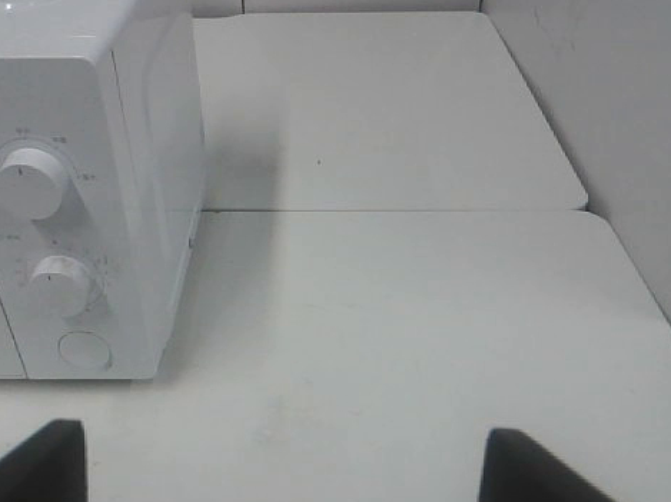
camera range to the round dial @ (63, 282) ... 43.0 cm.
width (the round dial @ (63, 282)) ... 3.9 cm.
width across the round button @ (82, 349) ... 3.5 cm.
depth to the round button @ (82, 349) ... 48.3 cm.
